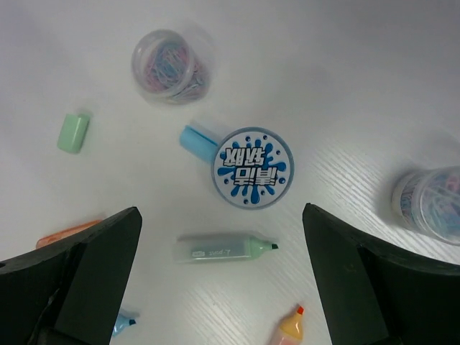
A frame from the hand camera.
**Estimate the green highlighter at (74, 129)'s real width, not how big it looks in the image.
Options: 48 mm | 26 mm | 7 mm | 14 mm**
26 mm

**Measure longest side of the green highlighter at (74, 129).
Options: 28 mm | 93 mm | 42 mm | 62 mm**
42 mm

**Depth of the green highlighter at (74, 129) from the viewer?
Options: 309 mm | 209 mm**
309 mm

